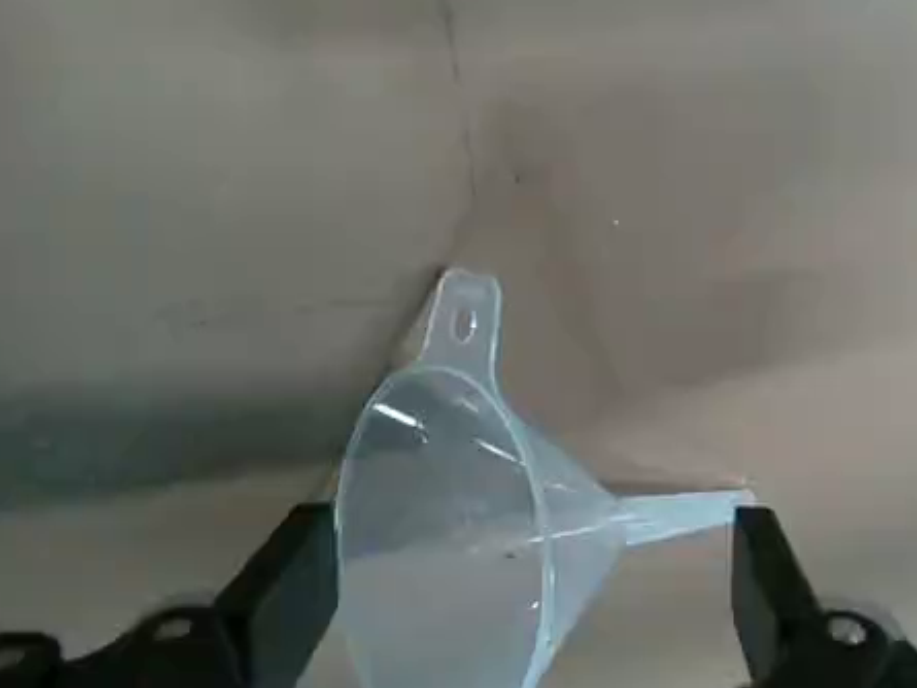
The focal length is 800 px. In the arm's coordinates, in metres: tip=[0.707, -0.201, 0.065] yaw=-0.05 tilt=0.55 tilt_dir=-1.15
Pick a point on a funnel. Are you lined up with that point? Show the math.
Funnel: pixel (456, 561)
Where the gripper would land: (487, 342)
Gap right in the picture ≈ -0.016 m
Gap up in the picture ≈ -0.051 m
Picture right, in the arm's axes = (cos(yaw), sin(yaw)) = (cos(-0.05), sin(-0.05)) = (0.999, -0.050)
Picture up, in the arm's axes = (-sin(yaw), cos(yaw)) = (0.050, 0.999)
Move = gap right * picture right + gap up * picture up = -0.016 * (0.999, -0.050) + (-0.051) * (0.050, 0.999) = (-0.019, -0.050) m
Target = tip + move = (0.707, -0.201) + (-0.019, -0.050) = (0.688, -0.251) m
Length of the move = sqrt((-0.019)^2 + (-0.050)^2) = 0.053 m
Lined up (within 0.02 m)? 0.053 >= 0.02, so no
